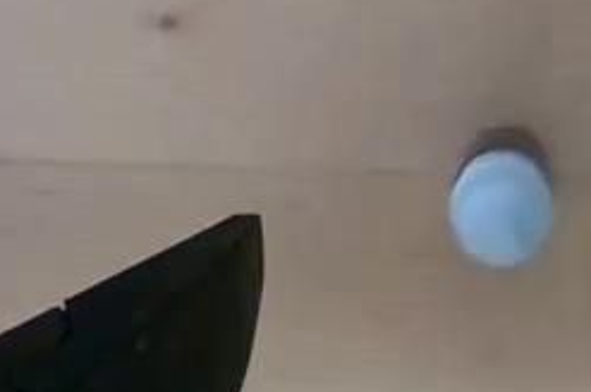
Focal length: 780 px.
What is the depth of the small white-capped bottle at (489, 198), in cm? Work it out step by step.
Actual size ≈ 1.7 cm
Edges: (451, 198), (551, 198)
Size in the image = 551 - 451 = 100 px
Depth = focal length × actual size / size in the image = 780 × 1.7 / 100 = 13.3 cm
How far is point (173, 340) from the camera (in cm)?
7.5
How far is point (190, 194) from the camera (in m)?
0.176
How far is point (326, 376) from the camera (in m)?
0.179
